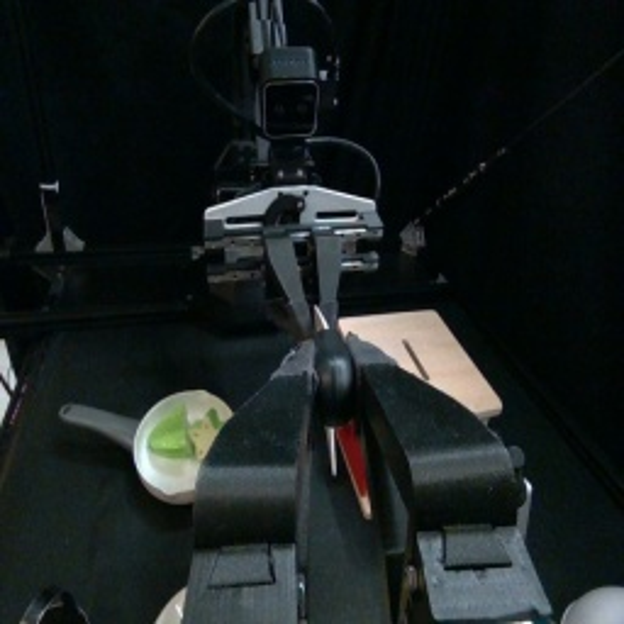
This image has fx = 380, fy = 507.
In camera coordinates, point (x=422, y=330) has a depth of 0.563 m.
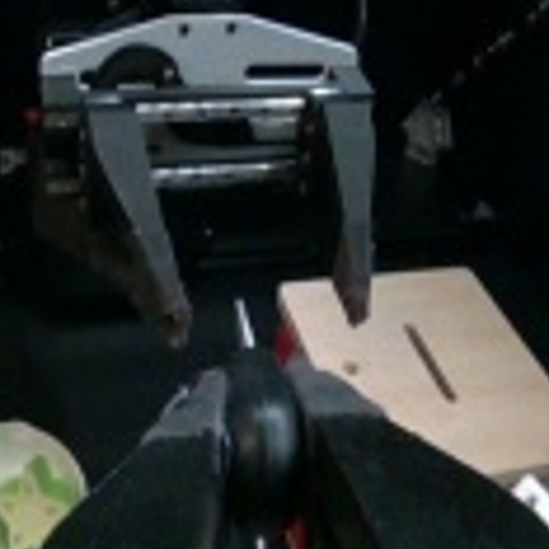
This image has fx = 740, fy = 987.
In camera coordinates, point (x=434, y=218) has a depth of 0.934 m.
